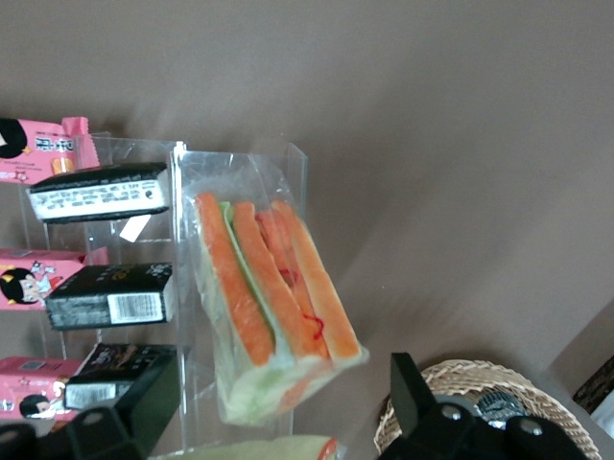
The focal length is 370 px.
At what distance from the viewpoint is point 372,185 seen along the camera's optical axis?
1.213ft

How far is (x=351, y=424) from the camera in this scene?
453 millimetres

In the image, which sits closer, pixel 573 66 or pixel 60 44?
pixel 60 44

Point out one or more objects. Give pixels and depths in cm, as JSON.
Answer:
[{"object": "sandwich", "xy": [274, 307], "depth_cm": 15.9}]

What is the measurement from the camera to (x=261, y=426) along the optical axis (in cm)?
28.8

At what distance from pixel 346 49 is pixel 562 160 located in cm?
24.9

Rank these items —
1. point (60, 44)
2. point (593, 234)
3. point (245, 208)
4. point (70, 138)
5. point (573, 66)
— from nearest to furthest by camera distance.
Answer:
point (245, 208)
point (70, 138)
point (60, 44)
point (573, 66)
point (593, 234)

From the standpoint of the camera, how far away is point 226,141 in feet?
1.141

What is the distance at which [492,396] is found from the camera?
1.244ft

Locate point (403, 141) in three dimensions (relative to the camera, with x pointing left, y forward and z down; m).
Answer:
(-0.090, 0.360, -0.087)

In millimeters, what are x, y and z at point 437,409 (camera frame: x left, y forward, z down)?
(-34, 98, 48)

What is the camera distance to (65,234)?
35.1 cm

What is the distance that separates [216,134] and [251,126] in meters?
0.034

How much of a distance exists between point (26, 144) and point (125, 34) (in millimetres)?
124

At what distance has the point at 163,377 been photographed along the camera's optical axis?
125 millimetres

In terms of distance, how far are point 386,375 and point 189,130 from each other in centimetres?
34.5

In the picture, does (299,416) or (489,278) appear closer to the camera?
(489,278)

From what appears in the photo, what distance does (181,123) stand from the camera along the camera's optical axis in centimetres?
34.0
